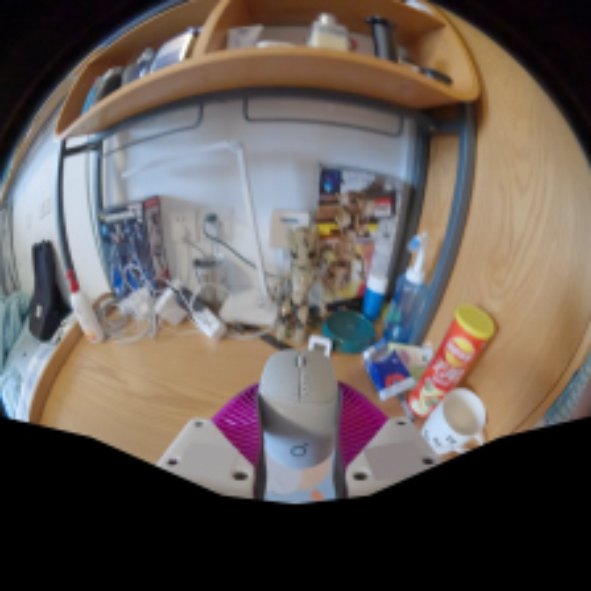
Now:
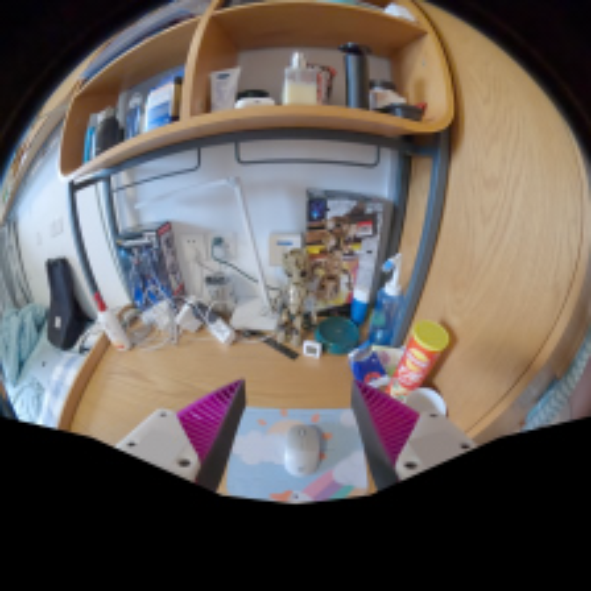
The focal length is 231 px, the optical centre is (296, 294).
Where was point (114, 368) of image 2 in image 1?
[85, 361]
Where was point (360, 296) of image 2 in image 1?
[375, 286]
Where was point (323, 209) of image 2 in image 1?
[337, 181]
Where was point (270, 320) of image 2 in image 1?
[268, 313]
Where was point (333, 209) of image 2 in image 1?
[349, 183]
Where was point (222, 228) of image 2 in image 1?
[218, 204]
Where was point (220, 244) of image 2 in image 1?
[213, 221]
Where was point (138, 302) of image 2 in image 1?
[117, 289]
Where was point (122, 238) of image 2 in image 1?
[105, 213]
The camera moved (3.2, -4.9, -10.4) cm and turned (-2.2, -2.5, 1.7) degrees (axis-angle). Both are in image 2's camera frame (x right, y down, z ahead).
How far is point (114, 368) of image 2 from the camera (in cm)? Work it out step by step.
Match in image 1: (85, 361)
Lens distortion: too large to triangulate
Depth ≈ 49.3 cm
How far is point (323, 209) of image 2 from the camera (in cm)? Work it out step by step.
Match in image 1: (337, 181)
Lens distortion: too large to triangulate
Depth ≈ 52.2 cm
